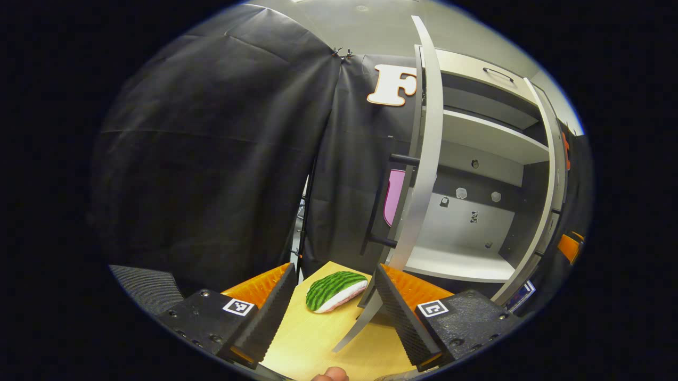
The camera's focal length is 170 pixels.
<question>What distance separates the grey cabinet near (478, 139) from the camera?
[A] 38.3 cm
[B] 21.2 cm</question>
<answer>[A]</answer>
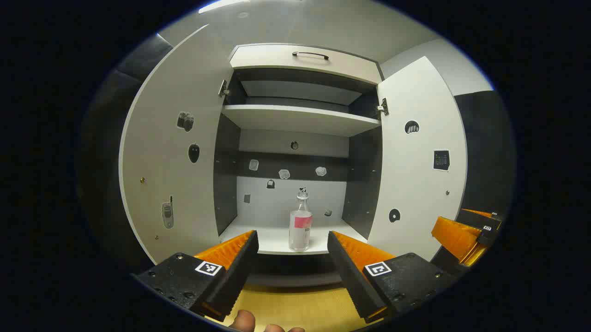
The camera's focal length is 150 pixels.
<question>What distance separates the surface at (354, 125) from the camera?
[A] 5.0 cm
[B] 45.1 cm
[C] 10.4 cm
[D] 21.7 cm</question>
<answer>[B]</answer>
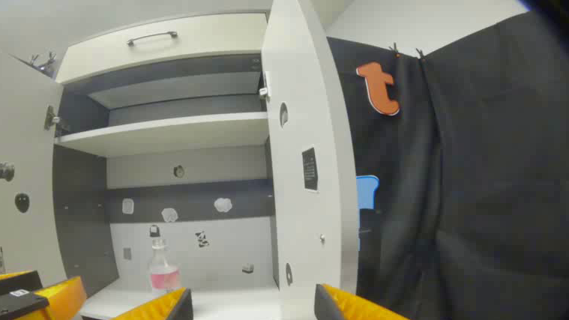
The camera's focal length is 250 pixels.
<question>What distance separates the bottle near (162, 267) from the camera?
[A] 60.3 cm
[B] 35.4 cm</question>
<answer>[B]</answer>
